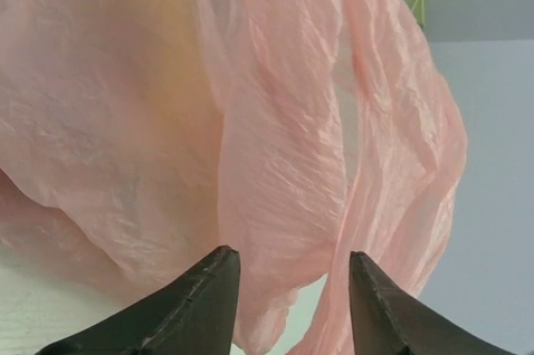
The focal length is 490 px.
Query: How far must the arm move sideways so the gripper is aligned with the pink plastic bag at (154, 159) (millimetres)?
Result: Left: 62 millimeters
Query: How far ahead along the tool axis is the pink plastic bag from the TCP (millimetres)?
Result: About 65 millimeters
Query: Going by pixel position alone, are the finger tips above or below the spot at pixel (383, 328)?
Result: Above
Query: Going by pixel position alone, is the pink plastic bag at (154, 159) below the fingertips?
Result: No
